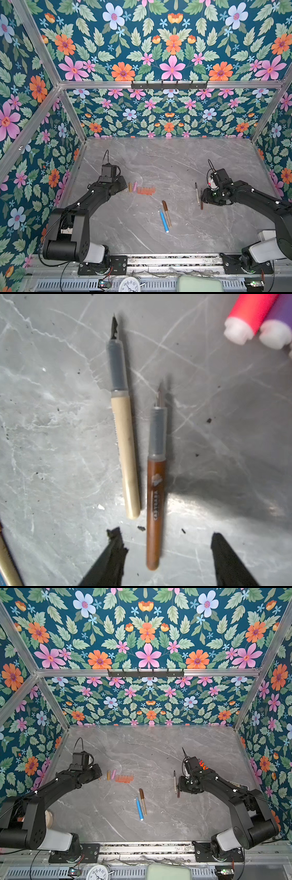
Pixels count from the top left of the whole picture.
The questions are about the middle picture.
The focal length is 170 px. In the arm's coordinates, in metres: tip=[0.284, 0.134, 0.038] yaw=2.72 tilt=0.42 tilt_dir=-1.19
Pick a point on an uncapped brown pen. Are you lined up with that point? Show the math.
Uncapped brown pen: at (155, 486)
Going straight down, the gripper lands at: (177, 513)
Error right in the image ≈ -0.012 m
Error up in the image ≈ 0.022 m
Image right, in the arm's axes = (cos(yaw), sin(yaw)) = (cos(2.72), sin(2.72)) = (-0.912, 0.409)
Image up, in the arm's axes = (-sin(yaw), cos(yaw)) = (-0.409, -0.912)
Move = error right × image right + error up × image up = -0.012 × (-0.912, 0.409) + 0.022 × (-0.409, -0.912) = (0.002, -0.025) m
Target = tip + move = (0.284, 0.134) + (0.002, -0.025) = (0.286, 0.109) m
Distance to move = √(0.002² + (-0.025)²) = 0.025 m
Lined up (within 0.02 m)? 0.025 ≥ 0.02, so no
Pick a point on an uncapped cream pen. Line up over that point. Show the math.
Uncapped cream pen: at (124, 454)
Going straight down, the gripper lands at: (177, 513)
Error right in the image ≈ -0.036 m
Error up in the image ≈ 0.039 m
Image right, in the arm's axes = (cos(yaw), sin(yaw)) = (cos(2.72), sin(2.72)) = (-0.912, 0.409)
Image up, in the arm's axes = (-sin(yaw), cos(yaw)) = (-0.409, -0.912)
Move = error right × image right + error up × image up = -0.036 × (-0.912, 0.409) + 0.039 × (-0.409, -0.912) = (0.017, -0.050) m
Target = tip + move = (0.284, 0.134) + (0.017, -0.050) = (0.301, 0.084) m
Distance to move = √(0.017² + (-0.050)²) = 0.053 m
Lined up to begin with (within 0.02 m)? 0.053 ≥ 0.02, so no
